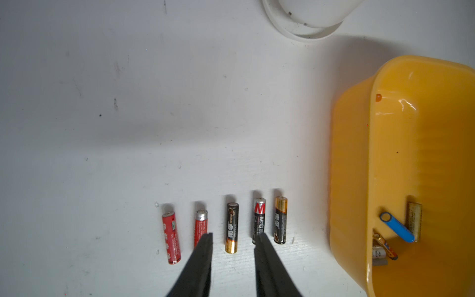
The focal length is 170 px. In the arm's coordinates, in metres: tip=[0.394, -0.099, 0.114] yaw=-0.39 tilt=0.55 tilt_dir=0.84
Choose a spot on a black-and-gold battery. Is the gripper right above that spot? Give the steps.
Black-and-gold battery: pixel (233, 206)
Spot straight below the gripper: (218, 196)
Gap right in the picture: about 0.015 m
Gap up in the picture: about -0.009 m
Picture right, in the arm's axes = (cos(yaw), sin(yaw)) = (cos(-0.39), sin(-0.39)) = (0.925, -0.380)
Picture up, in the arm's axes = (-sin(yaw), cos(yaw)) = (0.380, 0.925)
Move = gap right * picture right + gap up * picture up = 0.015 * (0.925, -0.380) + (-0.009) * (0.380, 0.925) = (0.010, -0.014) m
Goal = tip + move = (0.394, -0.099) + (0.010, -0.014) = (0.404, -0.113) m
Distance to move = sqrt(0.010^2 + (-0.014)^2) = 0.017 m
Lined up (within 0.02 m)? 0.017 < 0.02, so yes
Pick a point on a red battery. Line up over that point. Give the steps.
Red battery: pixel (172, 244)
Spot straight below the gripper: (218, 196)
Gap right in the picture: about -0.049 m
Gap up in the picture: about -0.042 m
Picture right, in the arm's axes = (cos(yaw), sin(yaw)) = (cos(-0.39), sin(-0.39)) = (0.925, -0.380)
Picture up, in the arm's axes = (-sin(yaw), cos(yaw)) = (0.380, 0.925)
Move = gap right * picture right + gap up * picture up = -0.049 * (0.925, -0.380) + (-0.042) * (0.380, 0.925) = (-0.061, -0.020) m
Goal = tip + move = (0.394, -0.099) + (-0.061, -0.020) = (0.333, -0.119) m
Distance to move = sqrt((-0.061)^2 + (-0.020)^2) = 0.064 m
Lined up before moving (within 0.02 m)? 0.064 >= 0.02, so no
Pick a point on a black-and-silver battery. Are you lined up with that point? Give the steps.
Black-and-silver battery: pixel (259, 201)
Spot straight below the gripper: (218, 196)
Gap right in the picture: about 0.045 m
Gap up in the picture: about -0.005 m
Picture right, in the arm's axes = (cos(yaw), sin(yaw)) = (cos(-0.39), sin(-0.39)) = (0.925, -0.380)
Picture up, in the arm's axes = (-sin(yaw), cos(yaw)) = (0.380, 0.925)
Move = gap right * picture right + gap up * picture up = 0.045 * (0.925, -0.380) + (-0.005) * (0.380, 0.925) = (0.040, -0.022) m
Goal = tip + move = (0.394, -0.099) + (0.040, -0.022) = (0.434, -0.121) m
Distance to move = sqrt(0.040^2 + (-0.022)^2) = 0.046 m
Lined up (within 0.02 m)? 0.046 >= 0.02, so no
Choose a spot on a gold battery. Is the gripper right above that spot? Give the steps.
Gold battery: pixel (414, 207)
Spot straight below the gripper: (218, 196)
Gap right in the picture: about 0.267 m
Gap up in the picture: about -0.026 m
Picture right, in the arm's axes = (cos(yaw), sin(yaw)) = (cos(-0.39), sin(-0.39)) = (0.925, -0.380)
Picture up, in the arm's axes = (-sin(yaw), cos(yaw)) = (0.380, 0.925)
Move = gap right * picture right + gap up * picture up = 0.267 * (0.925, -0.380) + (-0.026) * (0.380, 0.925) = (0.237, -0.126) m
Goal = tip + move = (0.394, -0.099) + (0.237, -0.126) = (0.631, -0.225) m
Distance to move = sqrt(0.237^2 + (-0.126)^2) = 0.268 m
Lined up (within 0.02 m)? 0.268 >= 0.02, so no
